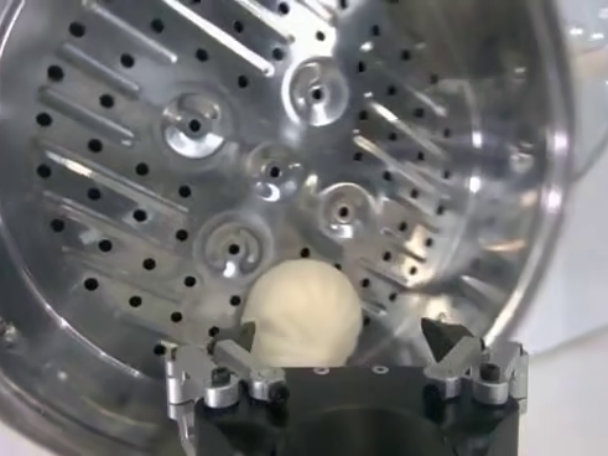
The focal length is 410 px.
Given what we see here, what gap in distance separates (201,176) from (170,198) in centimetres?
2.1

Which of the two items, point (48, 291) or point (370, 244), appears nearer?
point (48, 291)

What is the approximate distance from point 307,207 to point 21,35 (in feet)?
0.534

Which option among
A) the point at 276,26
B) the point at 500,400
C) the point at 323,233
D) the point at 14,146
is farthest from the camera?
the point at 323,233

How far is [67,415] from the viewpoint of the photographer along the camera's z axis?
0.166m

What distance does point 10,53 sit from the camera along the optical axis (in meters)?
0.193

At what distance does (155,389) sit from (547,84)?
0.270m

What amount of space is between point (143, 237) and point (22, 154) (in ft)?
0.222

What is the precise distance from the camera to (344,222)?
25.9 centimetres

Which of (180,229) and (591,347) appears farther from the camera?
(591,347)

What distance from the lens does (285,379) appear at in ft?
0.500

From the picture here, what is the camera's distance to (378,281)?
27.3 cm

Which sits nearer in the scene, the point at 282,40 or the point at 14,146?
the point at 14,146

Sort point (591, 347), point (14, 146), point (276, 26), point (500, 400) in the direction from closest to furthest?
point (500, 400)
point (14, 146)
point (276, 26)
point (591, 347)

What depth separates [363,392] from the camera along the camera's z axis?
147mm

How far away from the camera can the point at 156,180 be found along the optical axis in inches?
8.82

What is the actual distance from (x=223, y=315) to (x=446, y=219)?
161 millimetres

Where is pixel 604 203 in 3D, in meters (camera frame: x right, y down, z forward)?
(0.396, -0.032, 0.514)

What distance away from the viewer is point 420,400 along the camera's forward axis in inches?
5.56

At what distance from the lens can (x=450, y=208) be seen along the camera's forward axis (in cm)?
27.8

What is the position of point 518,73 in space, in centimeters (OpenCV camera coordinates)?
(12.1, -8.7, 22.4)

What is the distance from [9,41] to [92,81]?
3.5cm

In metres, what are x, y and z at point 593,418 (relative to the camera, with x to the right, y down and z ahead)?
(0.312, 0.205, 0.417)
